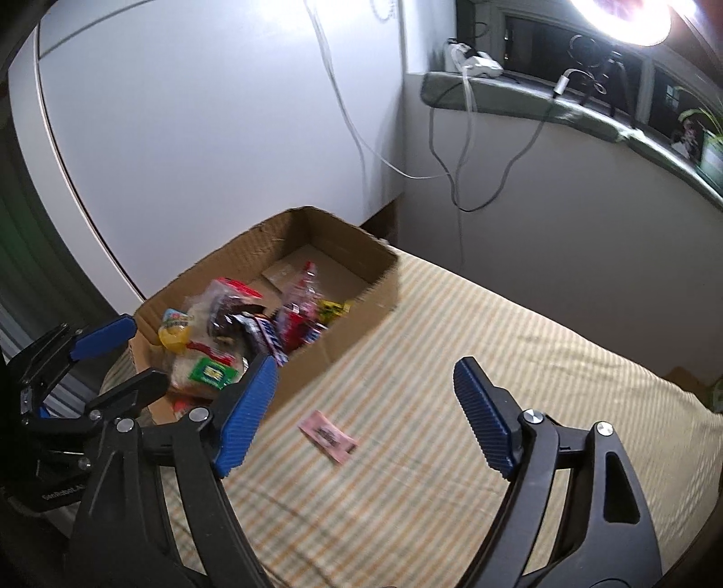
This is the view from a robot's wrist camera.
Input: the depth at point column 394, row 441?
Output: 7.8 in.
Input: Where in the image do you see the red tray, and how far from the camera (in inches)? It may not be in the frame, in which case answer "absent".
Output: absent
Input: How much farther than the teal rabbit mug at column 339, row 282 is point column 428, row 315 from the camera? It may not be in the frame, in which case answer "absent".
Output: absent
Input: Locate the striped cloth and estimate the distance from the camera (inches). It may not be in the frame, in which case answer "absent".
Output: column 497, row 339, 9.8 in
